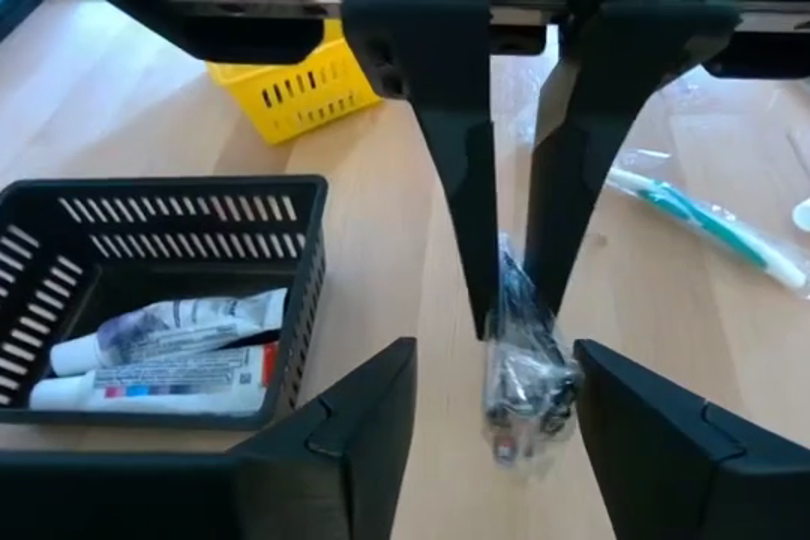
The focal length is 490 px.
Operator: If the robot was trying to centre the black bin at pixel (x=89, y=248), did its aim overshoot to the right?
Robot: yes
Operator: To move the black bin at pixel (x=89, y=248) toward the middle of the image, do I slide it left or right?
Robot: right
